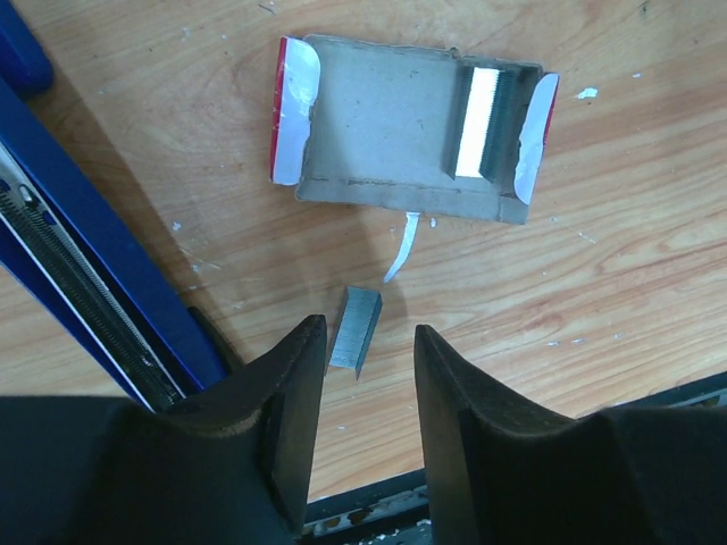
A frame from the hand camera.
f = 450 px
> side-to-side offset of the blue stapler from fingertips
left 3.1 inches
